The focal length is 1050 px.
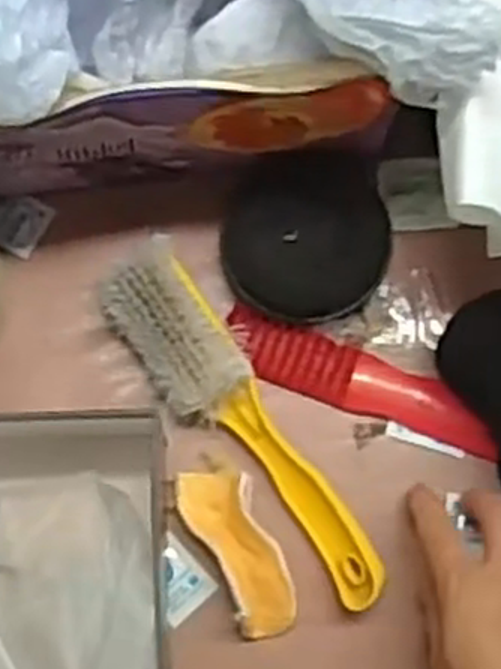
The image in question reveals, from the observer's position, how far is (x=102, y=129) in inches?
21.30

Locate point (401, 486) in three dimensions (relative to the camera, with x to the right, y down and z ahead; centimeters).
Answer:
(8.4, 8.6, 60.3)

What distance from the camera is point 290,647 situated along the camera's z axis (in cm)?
57.5

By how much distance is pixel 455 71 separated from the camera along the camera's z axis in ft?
1.60

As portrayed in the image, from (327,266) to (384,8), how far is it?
154 millimetres

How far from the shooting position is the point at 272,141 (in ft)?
1.90

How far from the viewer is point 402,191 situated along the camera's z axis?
2.116ft

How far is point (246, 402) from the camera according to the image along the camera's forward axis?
58.8cm

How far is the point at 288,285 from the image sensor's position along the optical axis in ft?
1.96

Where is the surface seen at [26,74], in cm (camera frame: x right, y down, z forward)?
(-9.7, -11.2, 45.5)

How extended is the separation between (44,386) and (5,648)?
0.17 meters

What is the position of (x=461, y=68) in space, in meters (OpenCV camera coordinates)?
(0.090, -0.115, 0.487)

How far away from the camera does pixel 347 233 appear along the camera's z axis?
58.8 centimetres

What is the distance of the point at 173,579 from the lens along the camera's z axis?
582 mm

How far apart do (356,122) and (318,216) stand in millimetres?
53

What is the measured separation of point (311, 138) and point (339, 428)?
16.0cm

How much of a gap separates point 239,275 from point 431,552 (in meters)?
0.18

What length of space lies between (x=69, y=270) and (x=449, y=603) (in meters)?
0.28

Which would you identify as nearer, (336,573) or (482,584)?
(482,584)

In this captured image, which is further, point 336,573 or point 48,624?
point 336,573
